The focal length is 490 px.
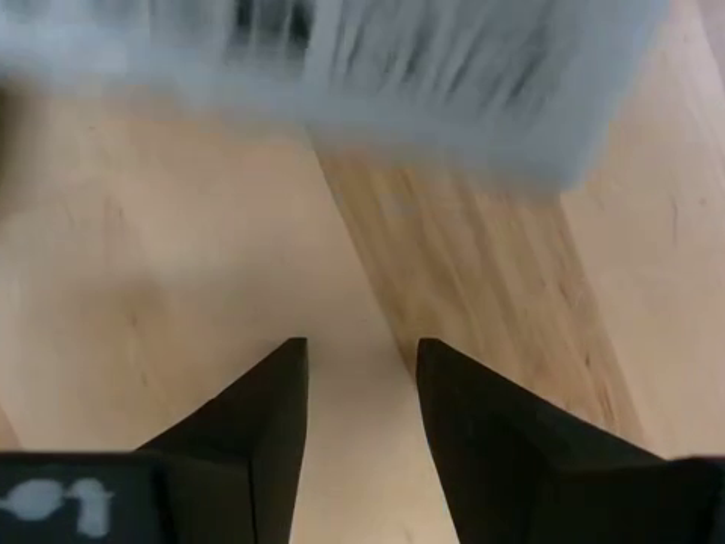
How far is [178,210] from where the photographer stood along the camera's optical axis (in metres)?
0.102

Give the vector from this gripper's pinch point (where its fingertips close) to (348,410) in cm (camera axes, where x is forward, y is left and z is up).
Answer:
(0.1, 0.4, -1.1)

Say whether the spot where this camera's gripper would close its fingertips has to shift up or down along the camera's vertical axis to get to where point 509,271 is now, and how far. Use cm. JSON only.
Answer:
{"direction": "up", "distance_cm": 2.0}

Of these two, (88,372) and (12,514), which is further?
(88,372)

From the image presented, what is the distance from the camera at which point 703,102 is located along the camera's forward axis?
11.5cm

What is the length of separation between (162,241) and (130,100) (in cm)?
3.0

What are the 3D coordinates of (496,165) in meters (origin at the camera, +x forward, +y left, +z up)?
(0.110, -0.029, 0.023)

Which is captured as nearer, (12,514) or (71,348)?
(12,514)

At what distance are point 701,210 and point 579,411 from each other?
54 mm

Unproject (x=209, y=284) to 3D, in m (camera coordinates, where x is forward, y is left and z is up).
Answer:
(0.104, 0.033, -0.003)

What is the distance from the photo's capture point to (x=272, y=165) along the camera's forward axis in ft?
0.339

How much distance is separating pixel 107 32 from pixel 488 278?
0.095 meters

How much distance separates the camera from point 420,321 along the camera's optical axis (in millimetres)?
111

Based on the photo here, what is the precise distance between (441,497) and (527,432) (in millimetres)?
60

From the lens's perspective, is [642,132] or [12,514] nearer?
[12,514]

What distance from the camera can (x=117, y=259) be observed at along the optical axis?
0.331ft

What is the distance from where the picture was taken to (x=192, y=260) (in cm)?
10.3

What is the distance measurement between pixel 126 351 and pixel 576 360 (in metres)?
0.102

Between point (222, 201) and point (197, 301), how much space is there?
0.073 ft

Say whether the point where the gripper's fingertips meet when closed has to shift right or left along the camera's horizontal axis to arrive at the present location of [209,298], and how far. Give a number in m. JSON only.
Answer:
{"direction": "left", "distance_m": 0.034}

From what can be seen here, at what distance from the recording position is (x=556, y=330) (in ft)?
0.380

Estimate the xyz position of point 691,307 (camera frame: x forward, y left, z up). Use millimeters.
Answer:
(120, -76, -8)

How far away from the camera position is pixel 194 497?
37 millimetres

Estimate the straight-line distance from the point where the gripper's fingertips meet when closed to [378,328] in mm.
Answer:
8

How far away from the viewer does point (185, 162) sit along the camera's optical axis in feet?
0.331
